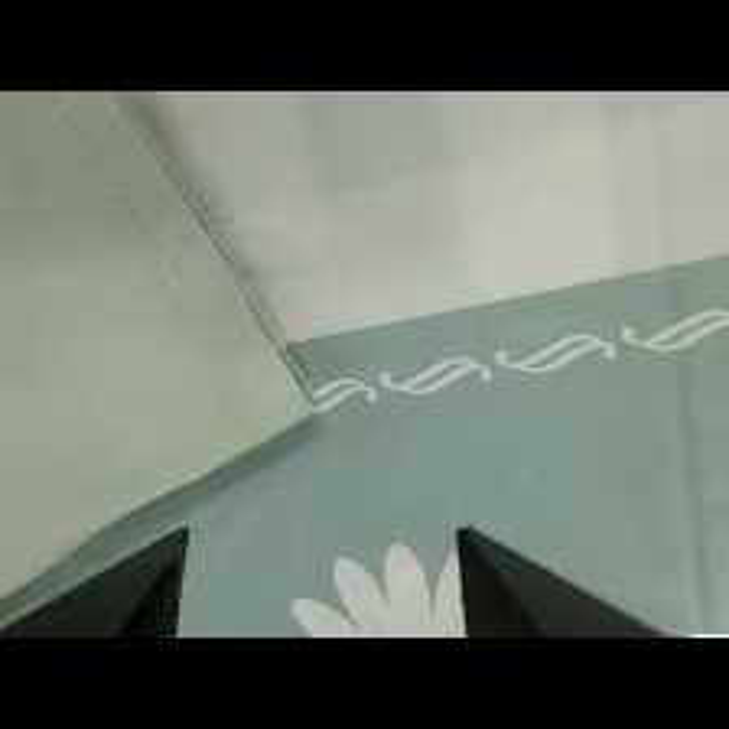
Q1. Camera-to-point column 444, row 434 range?
[1] 28.5 in
[2] 16.3 in
[3] 9.4 in
[4] 5.4 in
A1. [3]

Q2. How far is point column 229, row 515 from me, looking through this camera?
[1] 2.4 in
[2] 10.2 in
[3] 3.9 in
[4] 6.3 in
A2. [2]

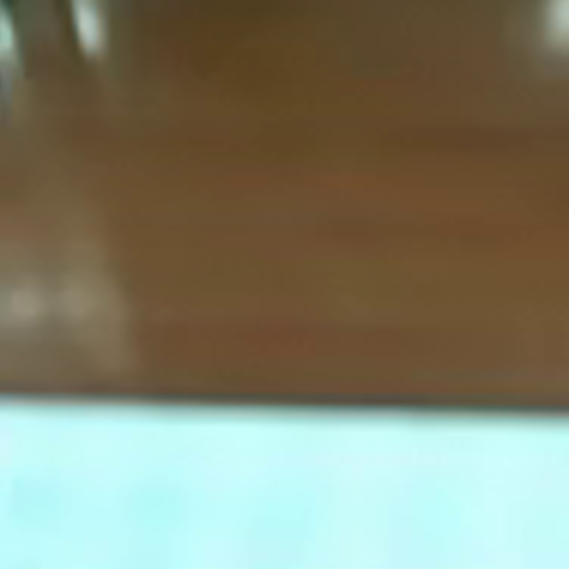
Q3. Camera-to-point column 281, row 75 range?
[1] 26.4 in
[2] 44.3 in
A3. [2]

Q4. How far is point column 535, row 21 from me, looking through this camera?
[1] 45.4 in
[2] 22.7 in
A4. [1]

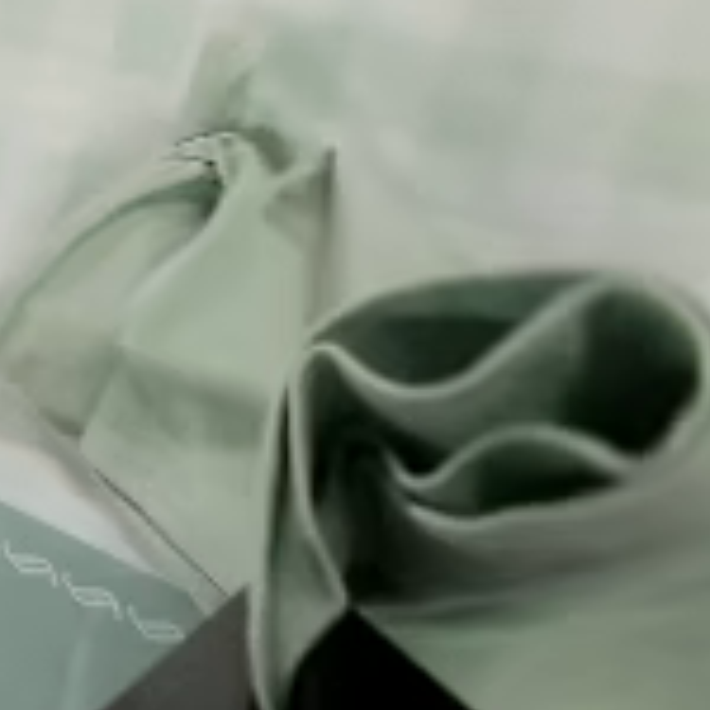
Q5. Camera-to-point column 381, row 30 range?
[1] 47.7 in
[2] 10.4 in
[3] 17.3 in
[4] 28.7 in
A5. [3]

Q6. How far is point column 556, row 243 from me, looking through this camera?
[1] 9.5 in
[2] 15.5 in
A6. [2]

